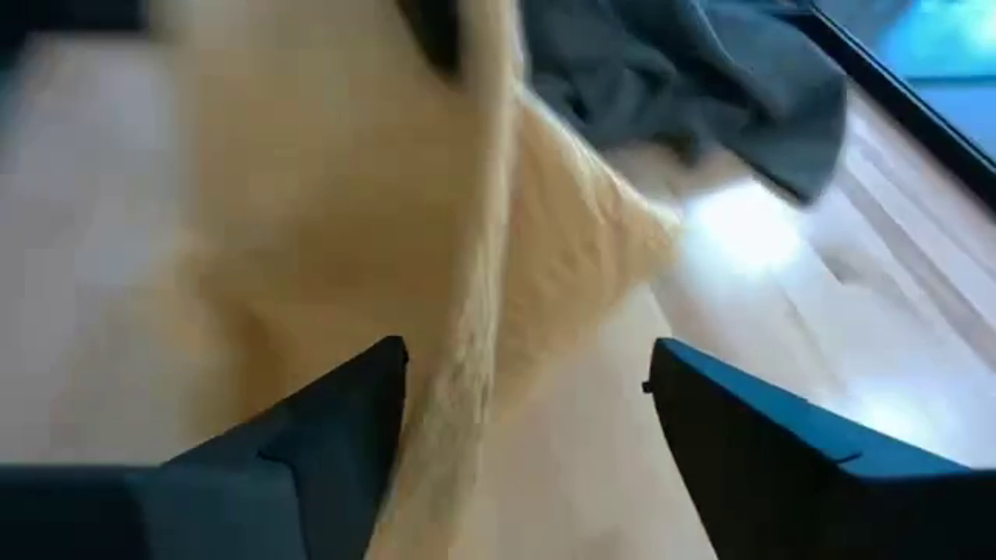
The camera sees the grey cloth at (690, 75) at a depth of 38.0 cm.
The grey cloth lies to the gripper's right.
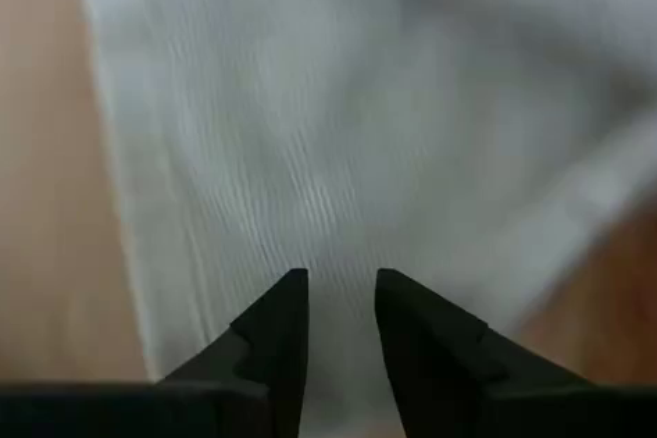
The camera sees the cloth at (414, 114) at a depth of 12.0 cm.
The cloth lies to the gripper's right.
